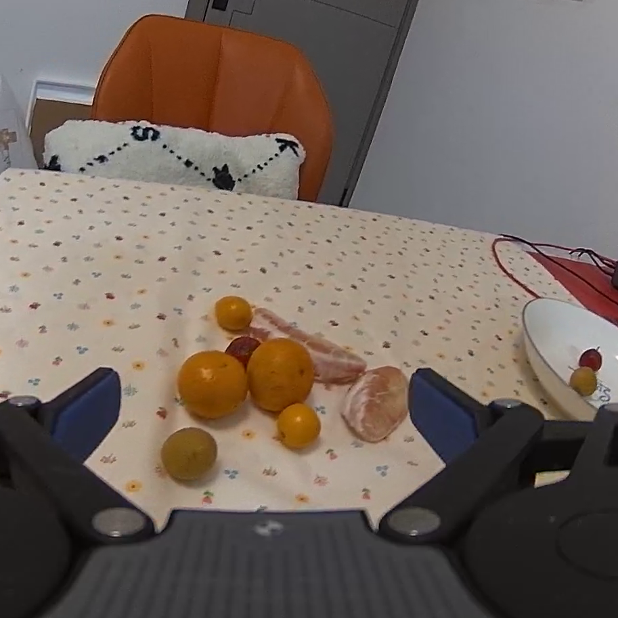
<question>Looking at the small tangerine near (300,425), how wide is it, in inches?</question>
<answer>1.0 inches</answer>
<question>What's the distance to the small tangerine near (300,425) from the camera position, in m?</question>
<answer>0.263 metres</answer>
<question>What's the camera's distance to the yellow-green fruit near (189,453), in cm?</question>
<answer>22.5 centimetres</answer>
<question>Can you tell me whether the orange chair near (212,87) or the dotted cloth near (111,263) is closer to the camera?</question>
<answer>The dotted cloth</answer>
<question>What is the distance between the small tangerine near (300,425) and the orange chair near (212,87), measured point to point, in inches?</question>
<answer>32.4 inches</answer>
